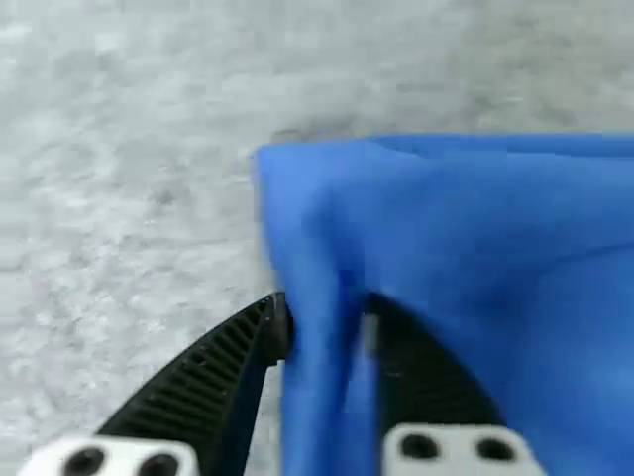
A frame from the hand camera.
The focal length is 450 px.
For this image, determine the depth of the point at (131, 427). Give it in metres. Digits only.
0.081
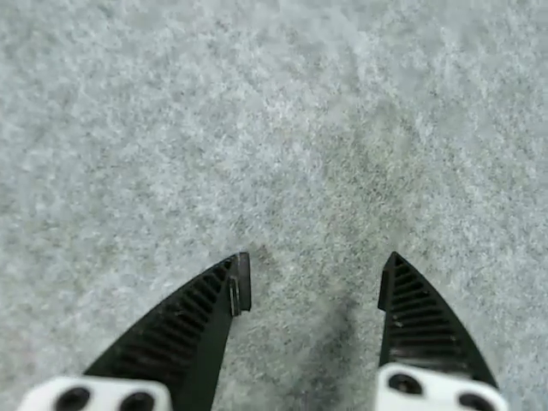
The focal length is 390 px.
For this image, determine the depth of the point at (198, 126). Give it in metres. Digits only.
0.133
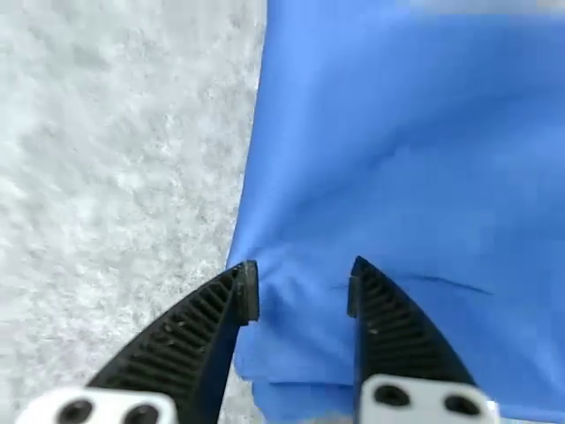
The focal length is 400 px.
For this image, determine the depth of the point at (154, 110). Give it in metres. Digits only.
0.151
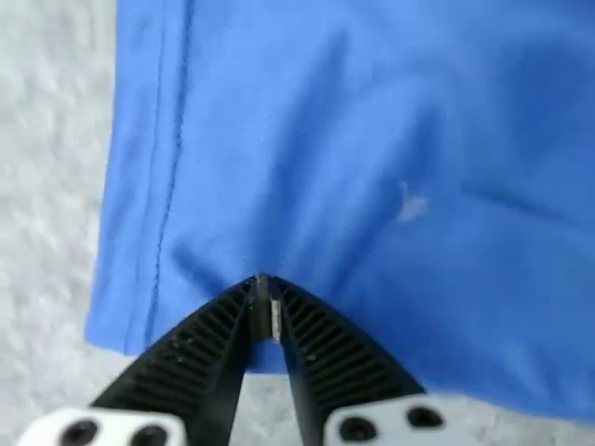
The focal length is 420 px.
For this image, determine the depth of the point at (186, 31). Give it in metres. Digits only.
0.114
